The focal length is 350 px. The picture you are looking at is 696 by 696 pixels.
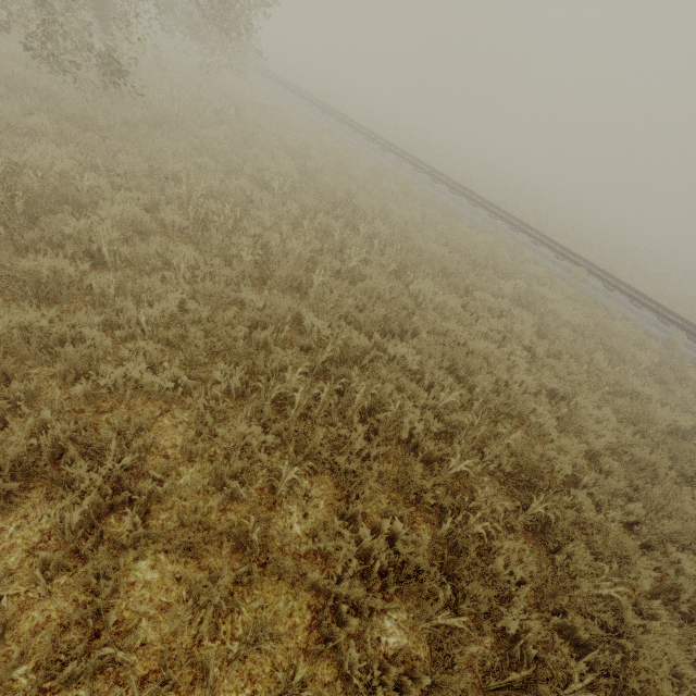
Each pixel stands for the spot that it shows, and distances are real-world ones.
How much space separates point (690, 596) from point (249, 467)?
553 centimetres

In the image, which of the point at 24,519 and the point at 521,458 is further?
the point at 521,458

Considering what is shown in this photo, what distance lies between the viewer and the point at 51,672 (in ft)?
6.73

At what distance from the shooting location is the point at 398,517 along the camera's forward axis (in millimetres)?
3822

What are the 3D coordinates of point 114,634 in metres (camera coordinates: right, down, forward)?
(-1.67, 2.05, 2.49)

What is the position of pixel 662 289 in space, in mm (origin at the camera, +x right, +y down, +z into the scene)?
(17882, -3305, 19766)

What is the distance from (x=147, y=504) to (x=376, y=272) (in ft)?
19.5

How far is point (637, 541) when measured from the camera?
4973 mm

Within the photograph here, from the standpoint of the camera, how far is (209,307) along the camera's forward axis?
4922 mm

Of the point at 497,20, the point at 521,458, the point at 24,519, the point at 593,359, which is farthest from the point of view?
the point at 497,20

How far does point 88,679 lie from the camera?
7.13 feet

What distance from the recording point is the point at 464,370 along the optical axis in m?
5.79

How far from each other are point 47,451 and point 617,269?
24.7 m

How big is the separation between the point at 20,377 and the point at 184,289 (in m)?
2.21

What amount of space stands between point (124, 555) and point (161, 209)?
5.65 metres

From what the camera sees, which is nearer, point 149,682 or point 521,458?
point 149,682

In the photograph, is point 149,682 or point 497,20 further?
point 497,20

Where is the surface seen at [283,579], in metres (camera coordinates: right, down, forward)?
(-0.57, 2.02, 3.05)

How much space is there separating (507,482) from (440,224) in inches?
379

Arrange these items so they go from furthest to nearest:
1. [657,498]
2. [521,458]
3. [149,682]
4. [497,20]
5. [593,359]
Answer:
[497,20]
[593,359]
[657,498]
[521,458]
[149,682]

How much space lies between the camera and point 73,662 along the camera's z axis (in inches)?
84.3
